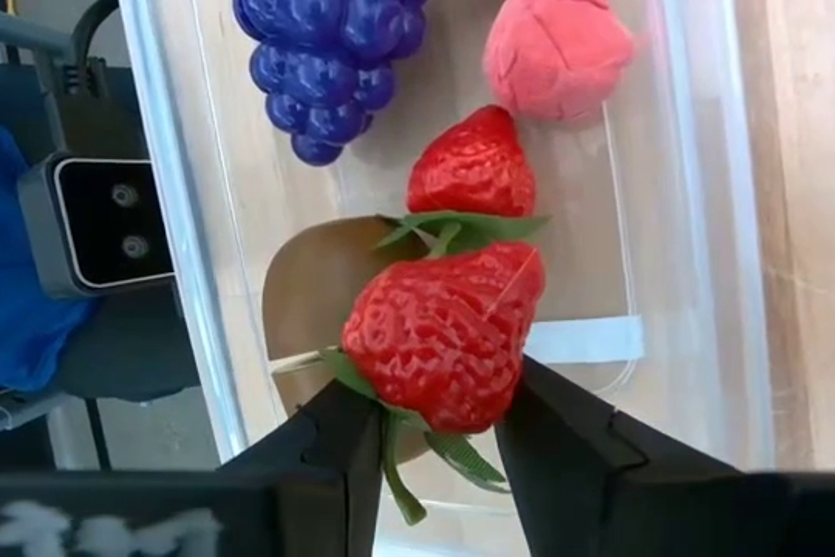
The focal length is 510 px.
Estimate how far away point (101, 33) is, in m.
0.189
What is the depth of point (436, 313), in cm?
8.1
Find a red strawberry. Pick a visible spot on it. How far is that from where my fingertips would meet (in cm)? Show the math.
Where the fingertips would meet: at (442, 368), depth ≈ 10.9 cm
Red strawberry: at (444, 310), depth ≈ 8.1 cm
Forward = object depth - fingertip depth = 8.1 - 10.9 = -2.8 cm
Right of the fingertips ≈ -0.2 cm
Down from the fingertips ≈ -1.4 cm
Total distance = √(forward² + right² + down²) = √((-2.8)² + (-0.2)² + (-1.4)²) = 3.1 cm
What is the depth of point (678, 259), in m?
0.123
